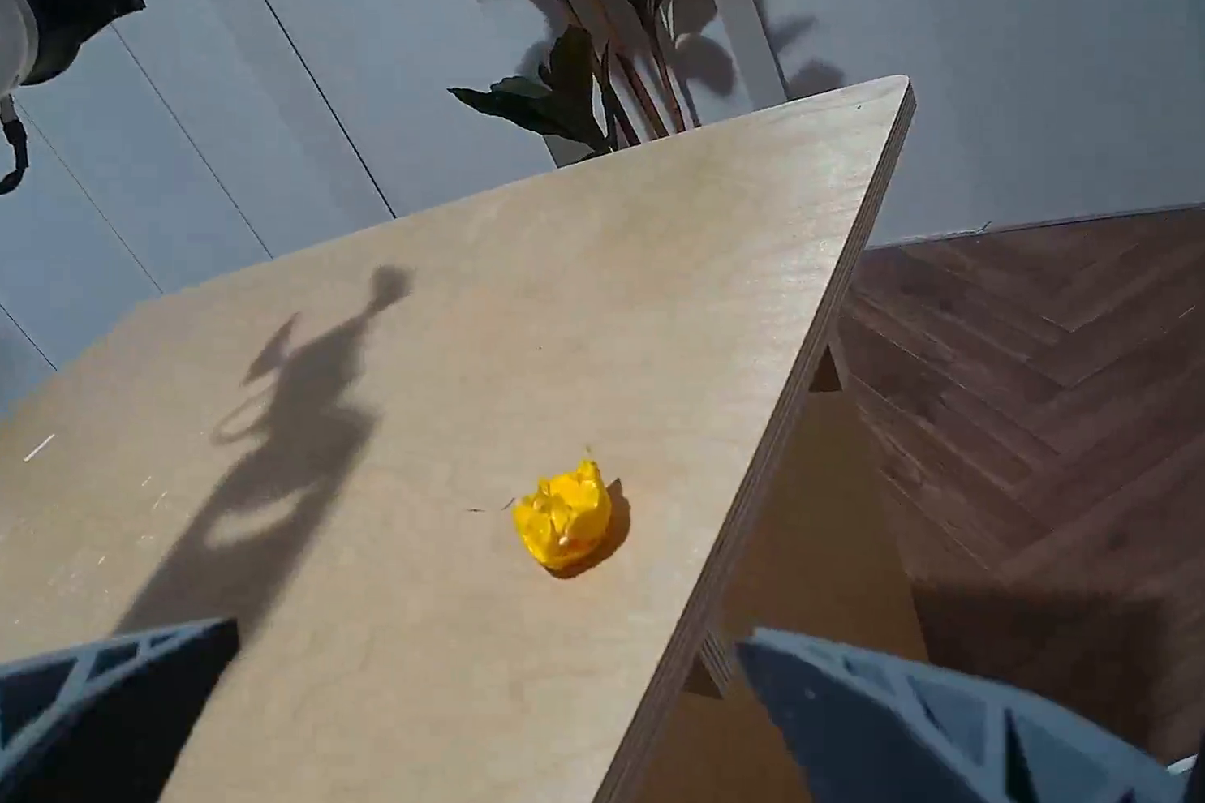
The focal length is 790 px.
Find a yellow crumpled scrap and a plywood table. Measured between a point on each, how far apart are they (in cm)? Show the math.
Yellow crumpled scrap: at (571, 517), depth ~ 27.4 cm
Plywood table: at (360, 789), depth ~ 25.2 cm
Difference across the image ~ 11.2 cm
Depth difference = 27.4 - 25.2 = 2.2 cm
Distance = sqrt(difference across the image**2 + depth difference**2) = sqrt(11.2**2 + 2.2**2) = 11.4 cm
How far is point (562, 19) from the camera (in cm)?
159.4
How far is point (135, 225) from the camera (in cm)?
230.9
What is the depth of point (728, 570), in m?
0.264
